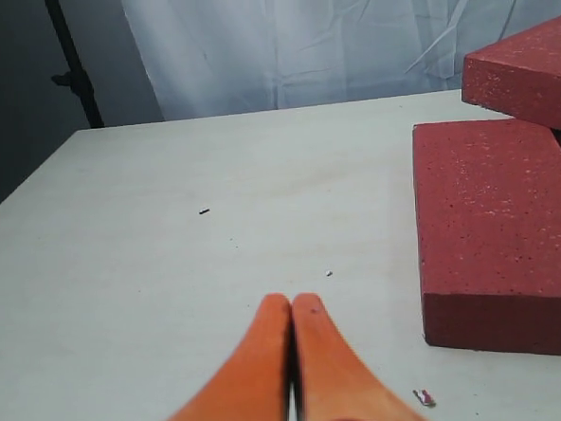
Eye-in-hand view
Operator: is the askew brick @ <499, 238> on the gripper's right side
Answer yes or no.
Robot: yes
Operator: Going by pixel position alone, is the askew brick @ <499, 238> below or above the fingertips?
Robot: above
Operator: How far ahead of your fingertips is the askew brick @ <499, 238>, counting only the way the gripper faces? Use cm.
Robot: 19.1cm
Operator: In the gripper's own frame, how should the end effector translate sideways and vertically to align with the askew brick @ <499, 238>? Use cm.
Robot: right by 14.4cm; down by 6.1cm
